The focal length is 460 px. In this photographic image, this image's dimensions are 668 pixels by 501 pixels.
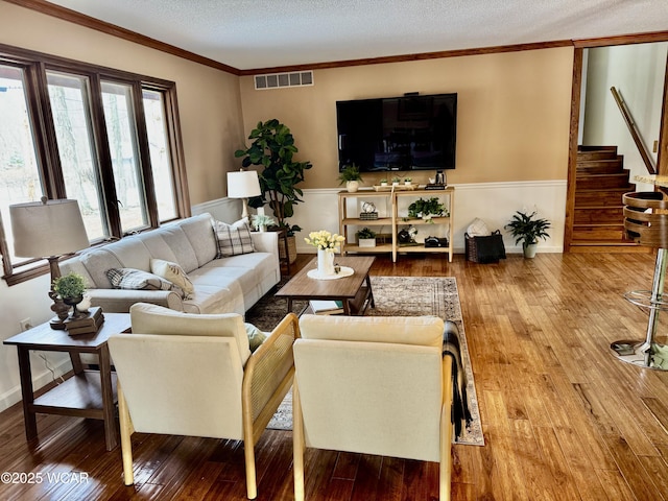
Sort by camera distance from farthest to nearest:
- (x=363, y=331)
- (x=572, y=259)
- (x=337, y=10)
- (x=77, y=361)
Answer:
(x=572, y=259) > (x=337, y=10) > (x=77, y=361) > (x=363, y=331)

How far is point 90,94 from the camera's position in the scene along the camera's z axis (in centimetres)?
371

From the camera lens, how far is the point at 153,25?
12.6 ft

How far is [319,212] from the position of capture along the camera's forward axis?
6426 millimetres

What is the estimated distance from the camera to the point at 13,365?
9.41 feet

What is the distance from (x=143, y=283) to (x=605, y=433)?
2815 millimetres

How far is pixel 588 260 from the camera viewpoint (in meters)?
5.44

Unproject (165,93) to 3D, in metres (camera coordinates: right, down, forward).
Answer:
(-1.74, -1.62, 4.73)

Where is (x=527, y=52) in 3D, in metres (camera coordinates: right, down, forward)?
(2.30, -2.35, 5.45)

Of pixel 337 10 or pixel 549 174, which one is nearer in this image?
pixel 337 10

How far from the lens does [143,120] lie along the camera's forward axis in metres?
4.39

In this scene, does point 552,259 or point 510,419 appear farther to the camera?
point 552,259

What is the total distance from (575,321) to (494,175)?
2637mm

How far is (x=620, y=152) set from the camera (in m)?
6.79

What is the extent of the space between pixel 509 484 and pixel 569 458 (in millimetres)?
367

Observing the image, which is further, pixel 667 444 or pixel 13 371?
pixel 13 371

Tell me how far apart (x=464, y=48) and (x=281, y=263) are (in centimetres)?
342

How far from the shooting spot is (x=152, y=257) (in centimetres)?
366

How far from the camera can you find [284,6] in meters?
3.47

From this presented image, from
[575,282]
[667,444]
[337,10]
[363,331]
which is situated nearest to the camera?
[363,331]

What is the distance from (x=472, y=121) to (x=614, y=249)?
2.38 metres

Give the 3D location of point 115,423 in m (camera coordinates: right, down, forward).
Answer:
(-1.16, 0.91, 2.43)

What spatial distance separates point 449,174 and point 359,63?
182cm
